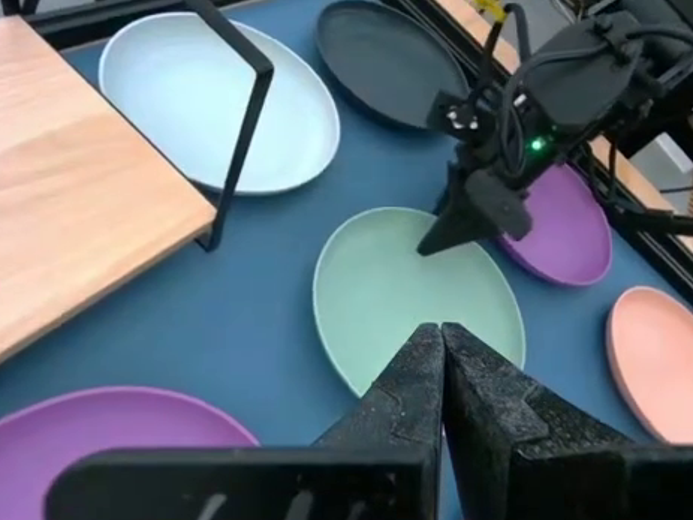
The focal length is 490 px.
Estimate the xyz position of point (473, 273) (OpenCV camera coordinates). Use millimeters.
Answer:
(120, 13, 446)

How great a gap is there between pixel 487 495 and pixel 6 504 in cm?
27.9

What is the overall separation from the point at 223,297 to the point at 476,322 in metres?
0.218

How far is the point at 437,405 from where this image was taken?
0.068 metres

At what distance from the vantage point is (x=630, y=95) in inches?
13.14

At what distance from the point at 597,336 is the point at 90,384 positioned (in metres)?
0.463

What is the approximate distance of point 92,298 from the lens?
0.291 metres

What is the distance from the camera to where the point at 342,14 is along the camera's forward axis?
1.810 feet

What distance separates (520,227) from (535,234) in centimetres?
21.1

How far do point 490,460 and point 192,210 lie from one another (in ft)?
0.992

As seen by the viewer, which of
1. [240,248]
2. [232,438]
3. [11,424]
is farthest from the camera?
[240,248]

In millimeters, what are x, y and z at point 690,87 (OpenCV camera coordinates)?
(593, -298, 771)

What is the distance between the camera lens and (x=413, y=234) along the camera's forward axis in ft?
1.442

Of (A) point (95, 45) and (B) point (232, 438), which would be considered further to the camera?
(A) point (95, 45)

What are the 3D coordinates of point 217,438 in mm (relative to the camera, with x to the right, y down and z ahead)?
(-76, 107, 300)

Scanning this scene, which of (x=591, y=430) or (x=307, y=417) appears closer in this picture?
(x=591, y=430)

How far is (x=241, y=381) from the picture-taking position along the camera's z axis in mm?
337

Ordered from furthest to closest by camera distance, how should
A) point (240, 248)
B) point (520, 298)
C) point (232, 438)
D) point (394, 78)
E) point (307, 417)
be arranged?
point (394, 78) → point (520, 298) → point (240, 248) → point (307, 417) → point (232, 438)

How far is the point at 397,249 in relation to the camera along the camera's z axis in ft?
1.414

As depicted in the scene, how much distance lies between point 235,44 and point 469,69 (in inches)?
18.55

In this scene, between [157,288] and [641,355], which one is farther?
[641,355]

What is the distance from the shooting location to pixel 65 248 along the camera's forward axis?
0.295 metres

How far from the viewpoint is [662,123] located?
814 millimetres
